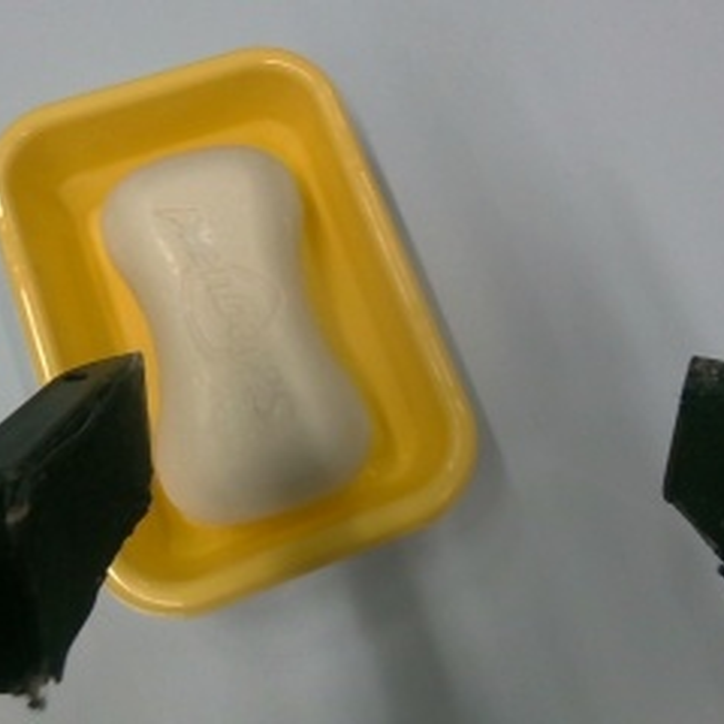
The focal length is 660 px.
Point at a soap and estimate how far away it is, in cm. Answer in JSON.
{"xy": [233, 333], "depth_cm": 14.8}
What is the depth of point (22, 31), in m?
0.208
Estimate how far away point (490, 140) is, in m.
0.211
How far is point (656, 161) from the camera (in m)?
0.214
